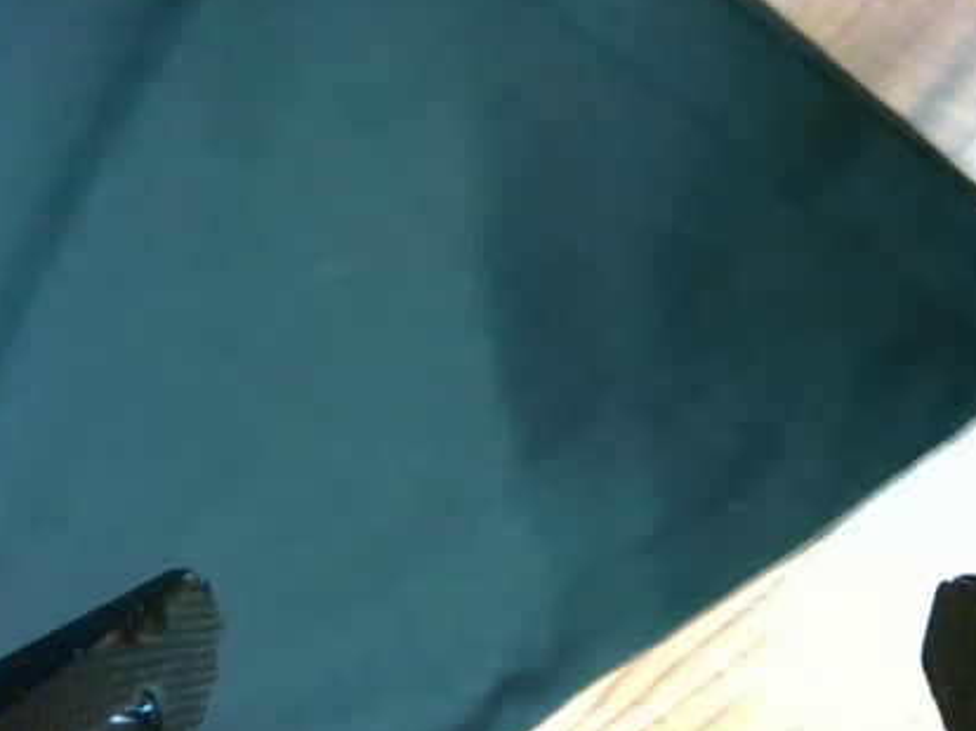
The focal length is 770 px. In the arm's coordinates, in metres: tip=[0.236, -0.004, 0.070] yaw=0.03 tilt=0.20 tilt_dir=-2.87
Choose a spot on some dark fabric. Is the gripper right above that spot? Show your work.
Dark fabric: pixel (413, 288)
Going straight down, the gripper lands at: (642, 333)
Gap right in the image ≈ -0.051 m
Gap up in the image ≈ 0.006 m
Image right, in the arm's axes = (cos(yaw), sin(yaw)) = (cos(0.03), sin(0.03)) = (1.000, 0.030)
Image up, in the arm's axes = (-sin(yaw), cos(yaw)) = (-0.030, 1.000)
Move = gap right * image right + gap up * image up = -0.051 * (1.000, 0.030) + 0.006 * (-0.030, 1.000) = (-0.051, 0.004) m
New position = tip + move = (0.236, -0.004) + (-0.051, 0.004) = (0.185, 0.000) m
Distance to move = sqrt((-0.051)^2 + 0.004^2) = 0.051 m
Lined up (within 0.02 m)? 0.051 >= 0.02, so no
